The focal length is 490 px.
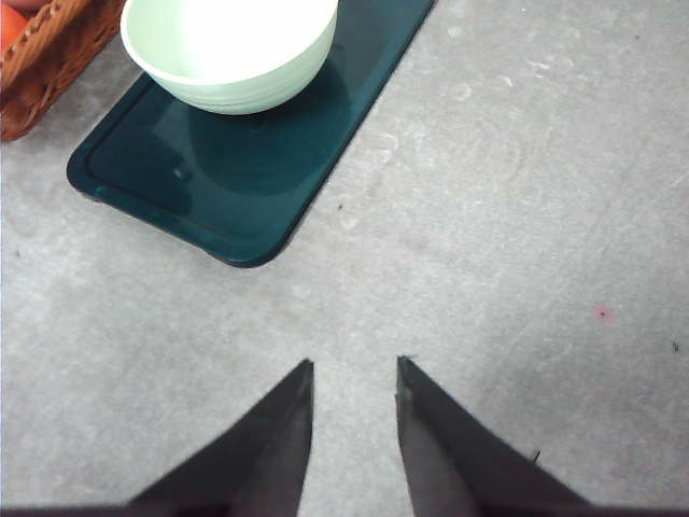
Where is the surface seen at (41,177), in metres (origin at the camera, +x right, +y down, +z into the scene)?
(-0.212, -0.054, 0.332)

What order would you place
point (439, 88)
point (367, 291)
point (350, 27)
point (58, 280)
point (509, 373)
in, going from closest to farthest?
point (509, 373) → point (367, 291) → point (58, 280) → point (439, 88) → point (350, 27)

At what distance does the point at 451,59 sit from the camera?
34.3 cm

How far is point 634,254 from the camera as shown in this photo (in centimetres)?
27.1

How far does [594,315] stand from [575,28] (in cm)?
21.2

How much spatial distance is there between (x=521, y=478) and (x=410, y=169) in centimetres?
25.2

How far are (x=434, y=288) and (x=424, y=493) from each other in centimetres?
18.6

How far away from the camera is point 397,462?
237 mm

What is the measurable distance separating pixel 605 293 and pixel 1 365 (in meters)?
0.338

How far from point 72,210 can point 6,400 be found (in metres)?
0.120

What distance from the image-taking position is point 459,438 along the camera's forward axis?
0.084m

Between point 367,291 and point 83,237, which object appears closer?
point 367,291

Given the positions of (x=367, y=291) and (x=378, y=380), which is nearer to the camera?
(x=378, y=380)

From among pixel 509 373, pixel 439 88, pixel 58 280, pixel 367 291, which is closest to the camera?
pixel 509 373

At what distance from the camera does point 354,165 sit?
0.313 m

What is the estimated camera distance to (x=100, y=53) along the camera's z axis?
1.239 ft

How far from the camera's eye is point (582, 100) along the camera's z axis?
12.53 inches

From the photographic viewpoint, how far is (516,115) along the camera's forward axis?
31.8cm

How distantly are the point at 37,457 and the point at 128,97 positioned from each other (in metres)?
0.239

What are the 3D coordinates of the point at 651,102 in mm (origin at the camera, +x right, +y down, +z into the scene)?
(191, -99, 313)

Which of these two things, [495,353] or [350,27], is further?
[350,27]

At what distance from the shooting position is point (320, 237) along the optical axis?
11.55 inches

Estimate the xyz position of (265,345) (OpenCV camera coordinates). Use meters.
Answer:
(-0.049, 0.049, 0.268)
